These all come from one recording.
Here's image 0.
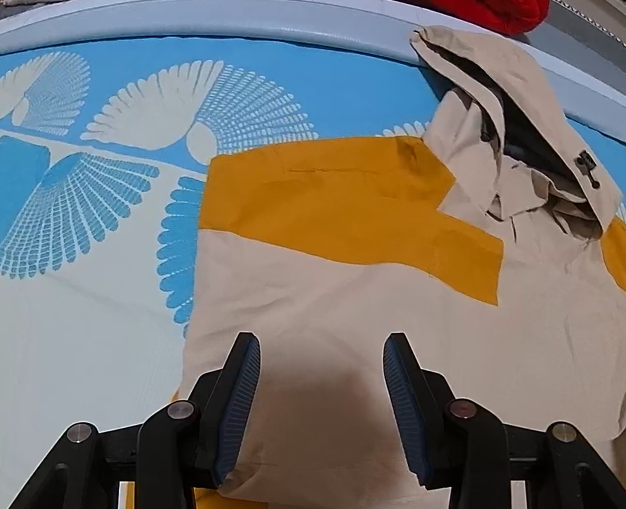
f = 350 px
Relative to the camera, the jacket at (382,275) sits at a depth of 259 mm.
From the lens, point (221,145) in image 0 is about 324 mm away.
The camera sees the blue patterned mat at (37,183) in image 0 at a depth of 289 mm.
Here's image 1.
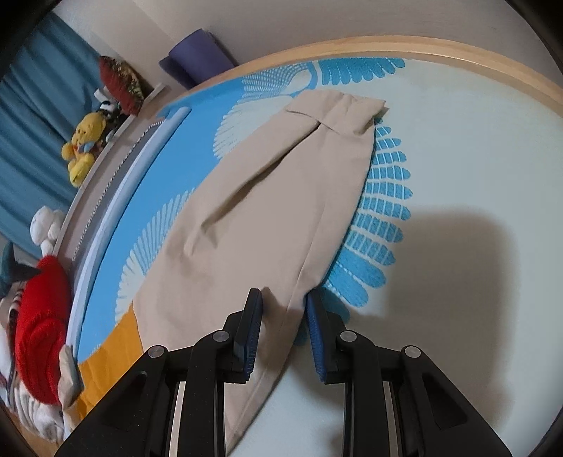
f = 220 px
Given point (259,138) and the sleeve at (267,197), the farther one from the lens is point (259,138).
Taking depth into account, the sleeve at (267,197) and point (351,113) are 103 mm apart.
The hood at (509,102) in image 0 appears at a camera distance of 332 mm.
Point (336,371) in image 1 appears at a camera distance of 63 mm.
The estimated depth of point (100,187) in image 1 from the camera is 744 mm.
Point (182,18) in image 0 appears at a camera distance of 385 mm.
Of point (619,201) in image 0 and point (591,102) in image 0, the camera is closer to point (619,201) in image 0.
